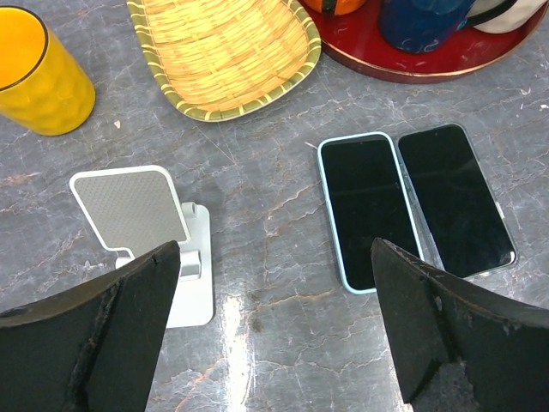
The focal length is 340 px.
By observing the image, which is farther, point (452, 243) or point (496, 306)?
point (452, 243)

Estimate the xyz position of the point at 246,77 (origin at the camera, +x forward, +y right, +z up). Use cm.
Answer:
(35.5, -3.5, 13.7)

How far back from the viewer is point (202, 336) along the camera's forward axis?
0.977 ft

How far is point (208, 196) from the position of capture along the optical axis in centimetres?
33.1

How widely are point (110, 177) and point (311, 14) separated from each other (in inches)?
11.69

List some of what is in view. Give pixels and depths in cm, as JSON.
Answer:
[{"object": "white empty phone stand", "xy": [150, 232], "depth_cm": 24.0}]

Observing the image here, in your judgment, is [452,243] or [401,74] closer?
[452,243]

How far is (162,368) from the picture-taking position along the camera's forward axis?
292mm

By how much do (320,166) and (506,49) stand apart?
0.791 ft

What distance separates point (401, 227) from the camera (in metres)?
0.31

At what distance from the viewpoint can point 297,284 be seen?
0.31 meters

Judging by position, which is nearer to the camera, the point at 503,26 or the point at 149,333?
the point at 149,333

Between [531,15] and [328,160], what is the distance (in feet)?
0.88

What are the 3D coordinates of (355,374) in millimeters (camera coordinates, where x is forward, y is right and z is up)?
(287, 65, -144)

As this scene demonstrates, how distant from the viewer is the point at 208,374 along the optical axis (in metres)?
0.29

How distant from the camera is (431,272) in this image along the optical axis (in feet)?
0.34

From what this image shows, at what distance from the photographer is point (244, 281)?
31.0 centimetres

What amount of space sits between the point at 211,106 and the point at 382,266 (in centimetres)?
25.6
